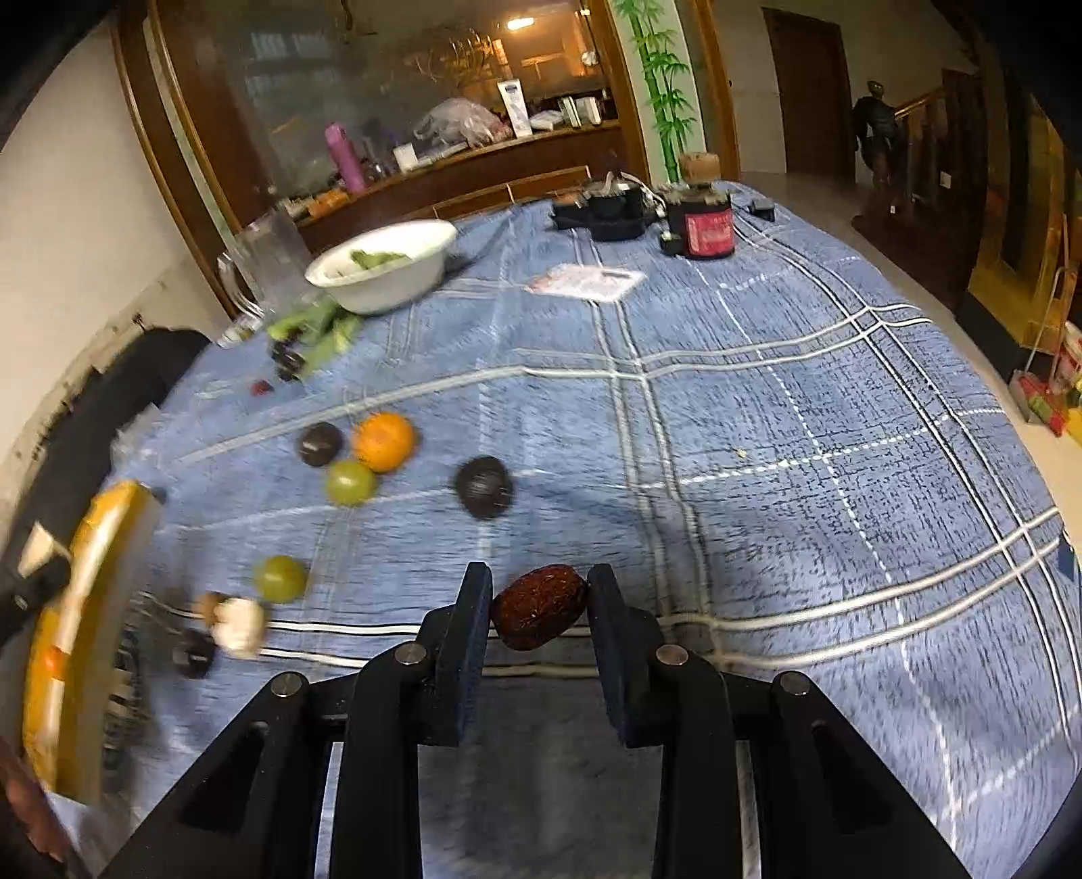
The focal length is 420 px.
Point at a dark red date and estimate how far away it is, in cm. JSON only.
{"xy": [539, 606], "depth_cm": 11.1}
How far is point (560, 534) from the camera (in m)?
0.161
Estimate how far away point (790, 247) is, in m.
0.257
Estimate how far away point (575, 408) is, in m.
0.200
